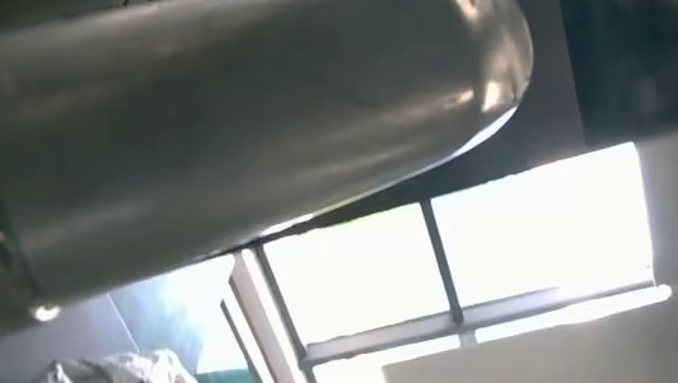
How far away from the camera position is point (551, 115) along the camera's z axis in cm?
35.6

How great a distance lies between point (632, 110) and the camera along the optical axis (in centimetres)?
35.2

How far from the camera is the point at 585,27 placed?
0.334 metres

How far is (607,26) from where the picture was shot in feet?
1.092

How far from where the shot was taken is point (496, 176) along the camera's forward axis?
374 millimetres

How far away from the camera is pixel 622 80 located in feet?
1.132

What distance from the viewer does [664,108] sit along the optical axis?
0.351 m

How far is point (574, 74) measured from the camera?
0.345 metres

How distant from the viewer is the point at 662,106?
35.0cm
